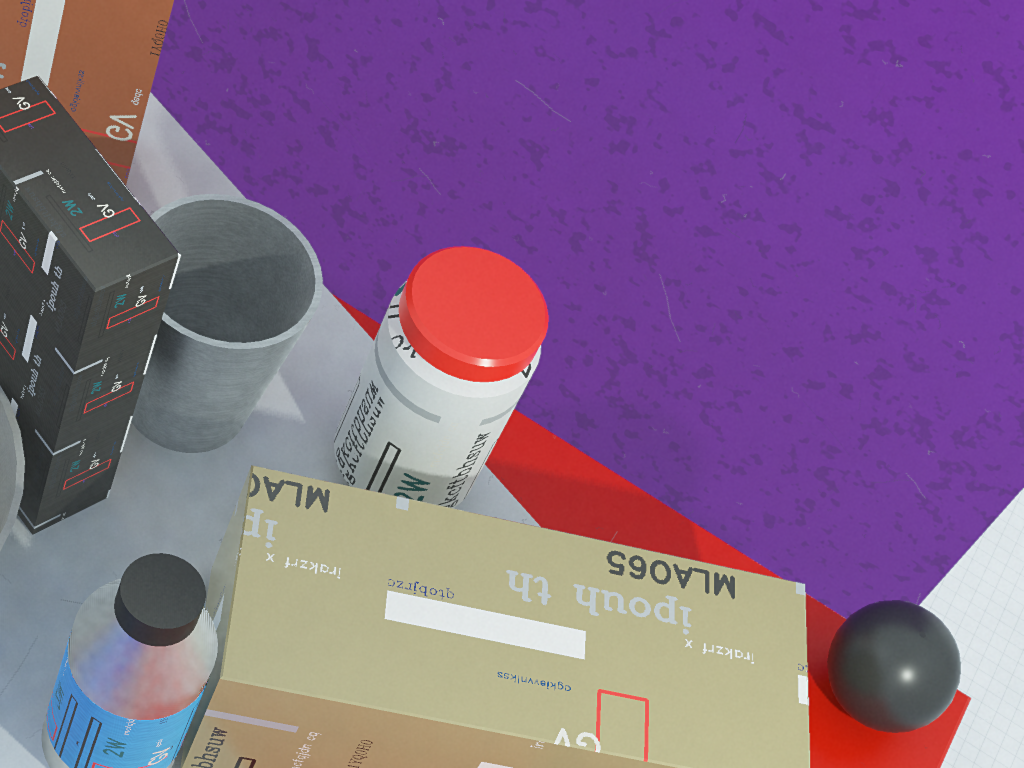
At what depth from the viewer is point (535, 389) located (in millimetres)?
1436

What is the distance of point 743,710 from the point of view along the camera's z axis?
87.8 cm

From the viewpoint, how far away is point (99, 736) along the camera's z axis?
827 millimetres

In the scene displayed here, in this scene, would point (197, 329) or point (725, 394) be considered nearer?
point (197, 329)

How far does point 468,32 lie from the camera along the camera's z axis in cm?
126.4

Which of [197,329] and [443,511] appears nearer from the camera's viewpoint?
[443,511]

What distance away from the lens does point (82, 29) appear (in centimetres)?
92.5

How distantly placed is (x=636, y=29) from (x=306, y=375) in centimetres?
31.2

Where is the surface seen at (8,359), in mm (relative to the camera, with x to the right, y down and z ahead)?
(-192, -9, 872)

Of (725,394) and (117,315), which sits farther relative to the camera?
(725,394)

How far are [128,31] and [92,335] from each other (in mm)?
165

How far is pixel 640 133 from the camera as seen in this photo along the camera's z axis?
125.4cm

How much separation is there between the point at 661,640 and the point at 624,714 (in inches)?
1.51

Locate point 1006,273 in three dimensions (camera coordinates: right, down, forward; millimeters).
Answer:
(260, -58, 1199)

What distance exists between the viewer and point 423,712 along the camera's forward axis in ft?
2.742

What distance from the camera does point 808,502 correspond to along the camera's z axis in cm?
138.7

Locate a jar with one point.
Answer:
[442,377]

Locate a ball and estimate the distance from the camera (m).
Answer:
(894, 666), 0.953 m

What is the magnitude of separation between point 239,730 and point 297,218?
2.067ft
